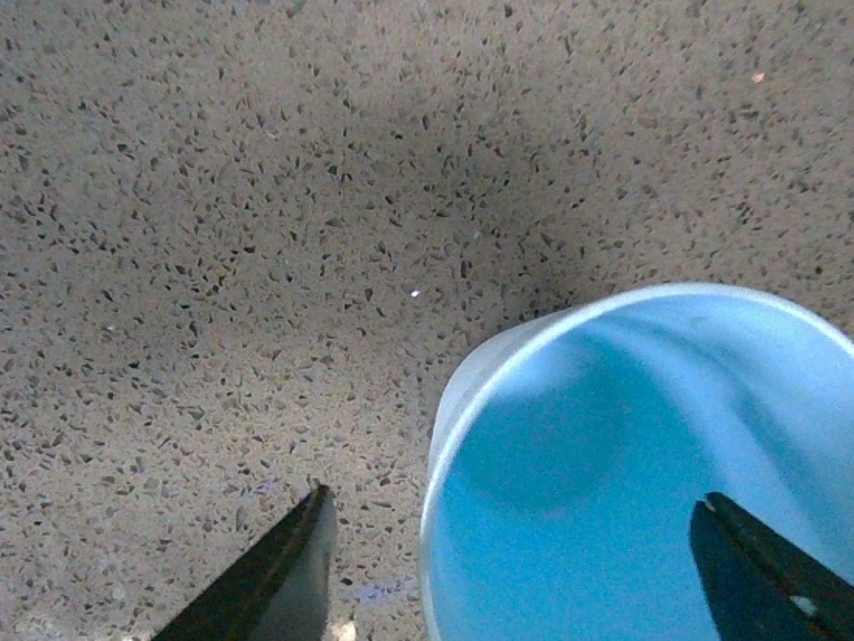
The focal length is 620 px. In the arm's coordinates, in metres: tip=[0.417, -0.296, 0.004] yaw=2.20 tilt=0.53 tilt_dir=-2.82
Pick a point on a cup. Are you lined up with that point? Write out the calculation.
Cup: at (587, 426)
Where the gripper would land: (440, 455)
Error right in the image ≈ 0.039 m
Error up in the image ≈ 0.009 m
Image right, in the arm's axes = (cos(yaw), sin(yaw)) = (cos(2.20), sin(2.20)) = (-0.589, 0.808)
Image up, in the arm's axes = (-sin(yaw), cos(yaw)) = (-0.808, -0.589)
Move = error right × image right + error up × image up = 0.039 × (-0.589, 0.808) + 0.009 × (-0.808, -0.589) = (-0.030, 0.026) m
Target = tip + move = (0.417, -0.296) + (-0.030, 0.026) = (0.387, -0.270) m
Length of the move = √((-0.030)² + 0.026²) = 0.040 m
Lined up (within 0.02 m)? 0.040 ≥ 0.02, so no
